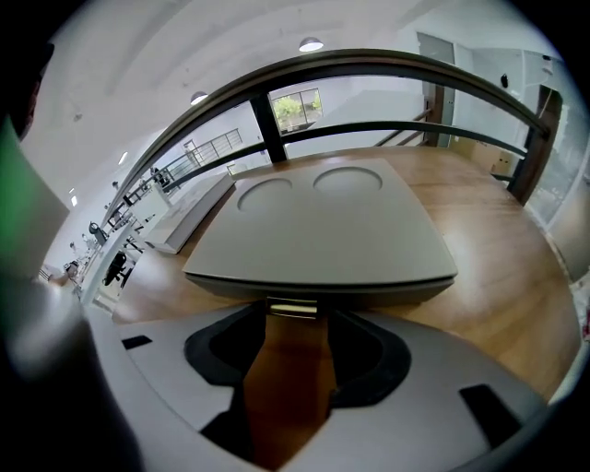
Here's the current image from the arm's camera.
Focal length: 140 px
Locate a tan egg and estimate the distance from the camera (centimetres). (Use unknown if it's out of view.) unknown
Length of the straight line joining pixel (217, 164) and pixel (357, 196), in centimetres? Approximately 61.6 cm.
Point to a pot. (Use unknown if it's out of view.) unknown
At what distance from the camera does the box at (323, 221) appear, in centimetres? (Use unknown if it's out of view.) The box at (323, 221) sits about 12.1 cm away.
